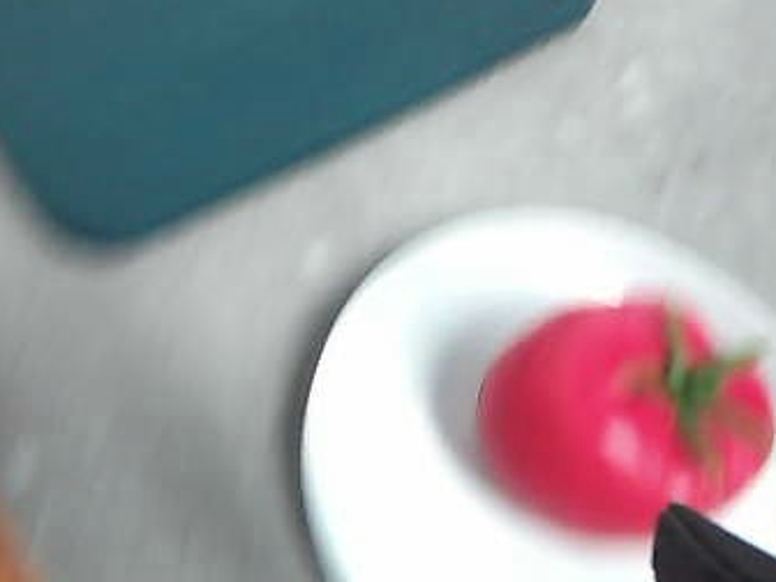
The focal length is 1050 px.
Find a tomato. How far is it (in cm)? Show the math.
Pixel: (622, 416)
Edges: (481, 443), (771, 397)
Apparent size = √((771 − 481)² + (443 − 397)²) = 294 px
Actual size ≈ 8.2 cm
Distance = focal length × actual size ÷ apparent size = 1050 × 8.2 ÷ 294 = 29.3 cm
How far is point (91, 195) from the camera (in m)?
0.364
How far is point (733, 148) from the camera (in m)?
0.432
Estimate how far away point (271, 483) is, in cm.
33.0
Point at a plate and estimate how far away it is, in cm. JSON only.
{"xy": [393, 497], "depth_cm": 33.1}
